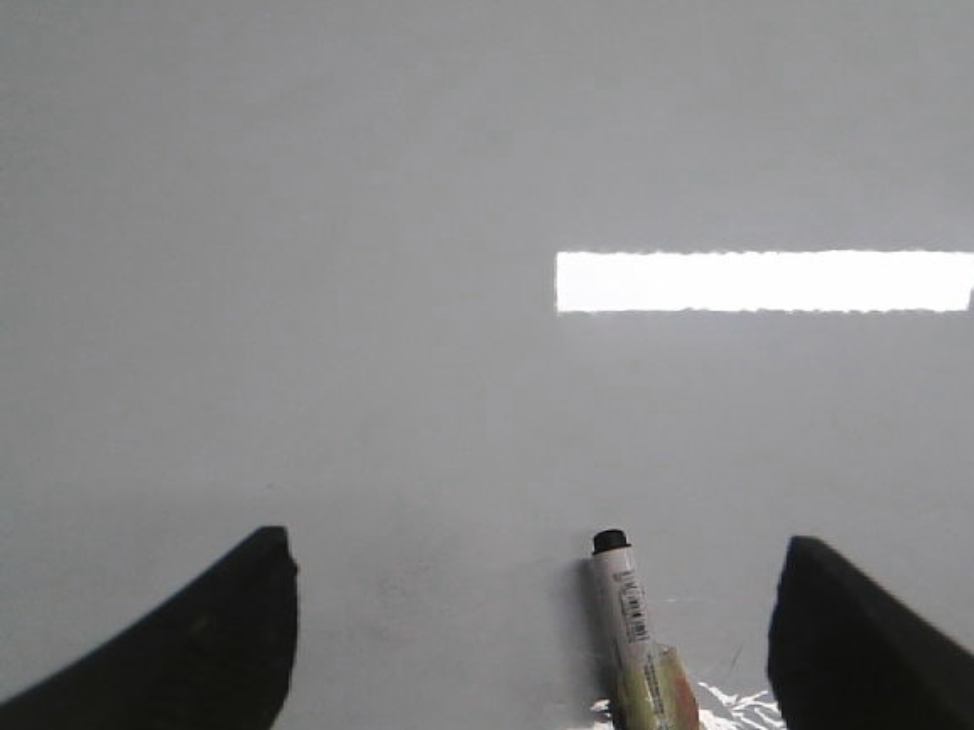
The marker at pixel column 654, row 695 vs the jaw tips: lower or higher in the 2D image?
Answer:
lower
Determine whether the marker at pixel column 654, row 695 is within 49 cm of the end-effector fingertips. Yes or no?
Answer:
yes
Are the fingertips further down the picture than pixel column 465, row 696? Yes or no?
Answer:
no
